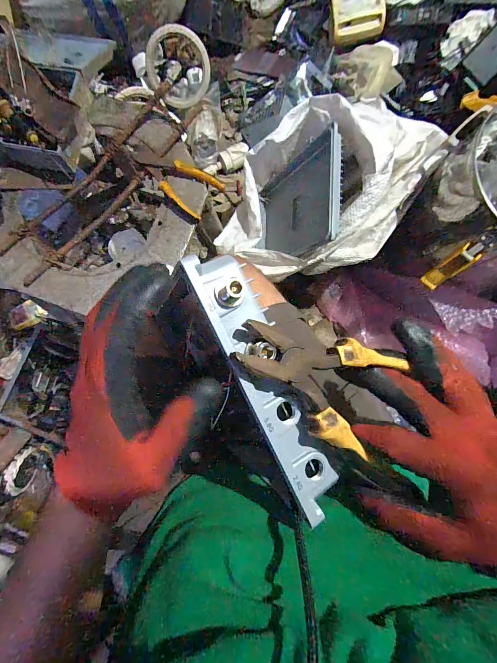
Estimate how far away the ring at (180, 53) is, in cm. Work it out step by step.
Opposite edges: (178, 23), (178, 110)
Real size across the line of sight ≈ 22.8 cm
Apparent size = 110 − 23 = 87 px
Focal length ≈ 310 px
Distance from the camera = focal length × real size ÷ apparent size = 310 × 22.8 ÷ 87 = 81.2 cm
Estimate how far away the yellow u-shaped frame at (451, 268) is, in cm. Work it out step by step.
Opposite edges: (425, 286), (481, 244)
Real size across the line of sight ≈ 12.3 cm
Apparent size = √((481 − 425)² + (286 − 244)²) = 70 px
Distance from the camera = focal length × real size ÷ apparent size = 310 × 12.3 ÷ 70 = 54.5 cm
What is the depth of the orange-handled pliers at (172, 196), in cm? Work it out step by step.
Opposite edges: (138, 160), (236, 193)
Real size across the line of sight ≈ 17.9 cm
Apparent size = √((236 − 138)² + (193 − 160)²) = 103 px
Distance from the camera = focal length × real size ÷ apparent size = 310 × 17.9 ÷ 103 = 53.9 cm
